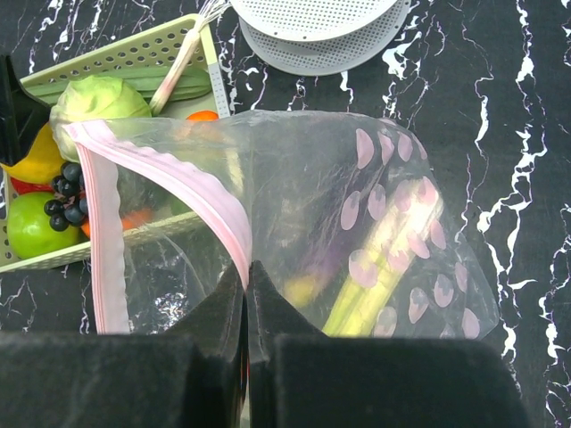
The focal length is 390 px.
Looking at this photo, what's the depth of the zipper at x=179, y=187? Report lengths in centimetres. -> 12.1 cm
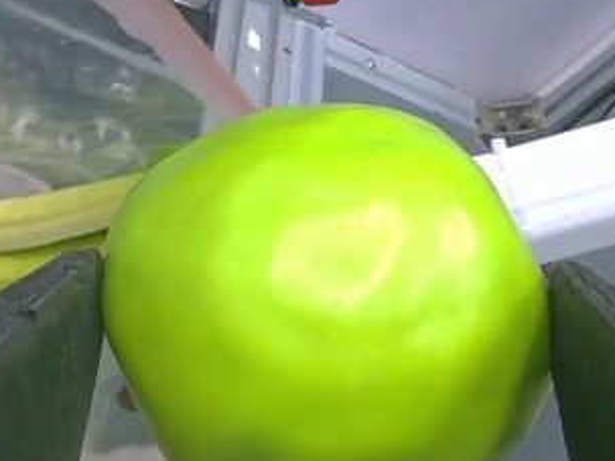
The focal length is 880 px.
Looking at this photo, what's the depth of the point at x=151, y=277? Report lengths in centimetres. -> 13.5 cm
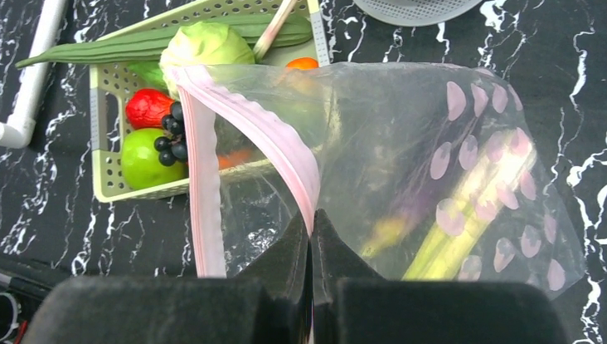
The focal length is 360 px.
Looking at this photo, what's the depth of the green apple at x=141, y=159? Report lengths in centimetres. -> 40.9 cm
